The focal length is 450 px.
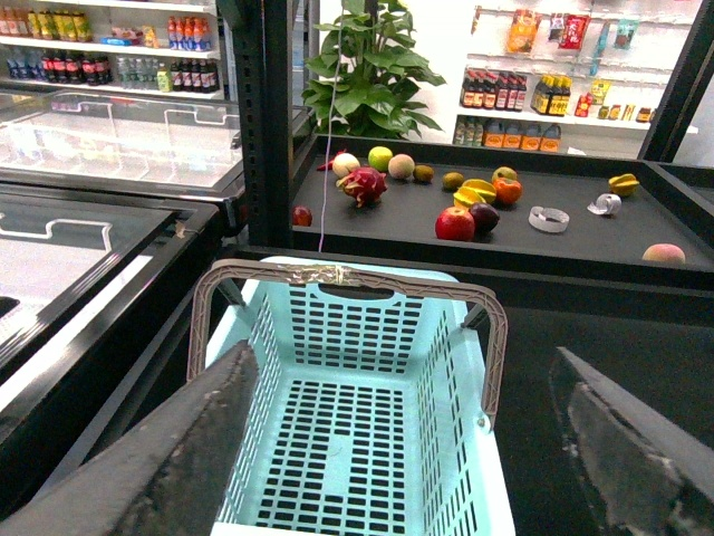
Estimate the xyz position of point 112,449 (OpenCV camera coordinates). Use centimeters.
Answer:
(-3.6, 2.6, 6.5)

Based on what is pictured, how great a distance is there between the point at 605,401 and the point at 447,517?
1.417 ft

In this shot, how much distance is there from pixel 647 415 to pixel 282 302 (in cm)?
57.8

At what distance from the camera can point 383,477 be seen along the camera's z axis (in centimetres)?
56.5

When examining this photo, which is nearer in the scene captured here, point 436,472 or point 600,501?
point 600,501

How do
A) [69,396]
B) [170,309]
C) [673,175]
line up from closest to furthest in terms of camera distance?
[69,396] < [170,309] < [673,175]

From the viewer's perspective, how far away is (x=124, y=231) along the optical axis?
2.725 ft

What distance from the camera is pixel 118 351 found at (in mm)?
579

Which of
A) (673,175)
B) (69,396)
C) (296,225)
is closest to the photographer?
(69,396)

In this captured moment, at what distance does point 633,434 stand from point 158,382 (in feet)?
2.07

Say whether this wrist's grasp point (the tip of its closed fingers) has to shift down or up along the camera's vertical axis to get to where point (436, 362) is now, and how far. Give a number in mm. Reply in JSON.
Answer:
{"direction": "down", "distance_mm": 100}

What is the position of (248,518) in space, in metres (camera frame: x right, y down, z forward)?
(-0.126, 0.282, 0.511)

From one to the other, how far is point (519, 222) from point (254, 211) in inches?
29.89

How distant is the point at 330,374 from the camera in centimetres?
69.8

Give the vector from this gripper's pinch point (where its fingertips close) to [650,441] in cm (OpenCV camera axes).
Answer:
(3.6, 0.8, -3.2)

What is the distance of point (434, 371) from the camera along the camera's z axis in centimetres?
59.6

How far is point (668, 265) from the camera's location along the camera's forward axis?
3.172 feet

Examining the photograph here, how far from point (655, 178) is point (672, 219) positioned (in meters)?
0.24

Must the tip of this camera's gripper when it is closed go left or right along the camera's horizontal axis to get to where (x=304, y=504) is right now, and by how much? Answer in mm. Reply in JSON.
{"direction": "left", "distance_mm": 74}

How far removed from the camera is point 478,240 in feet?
3.76

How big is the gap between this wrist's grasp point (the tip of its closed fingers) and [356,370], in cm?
61.0

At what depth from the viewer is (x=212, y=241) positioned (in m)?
0.84

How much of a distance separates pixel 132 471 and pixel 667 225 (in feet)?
5.15

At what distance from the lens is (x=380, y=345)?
0.67 meters

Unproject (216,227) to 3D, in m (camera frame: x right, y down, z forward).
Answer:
(-0.271, -0.091, 0.860)

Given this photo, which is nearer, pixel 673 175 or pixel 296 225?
pixel 296 225

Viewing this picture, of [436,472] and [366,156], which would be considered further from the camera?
[366,156]
